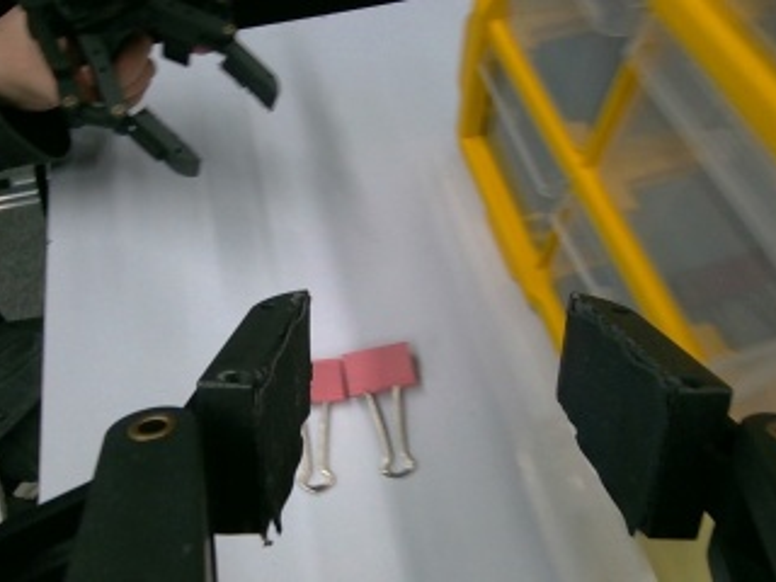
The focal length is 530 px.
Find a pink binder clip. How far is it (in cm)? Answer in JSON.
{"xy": [379, 367], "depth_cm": 31.9}
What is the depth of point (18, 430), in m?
0.36
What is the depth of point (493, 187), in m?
0.37
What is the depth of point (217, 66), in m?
0.47
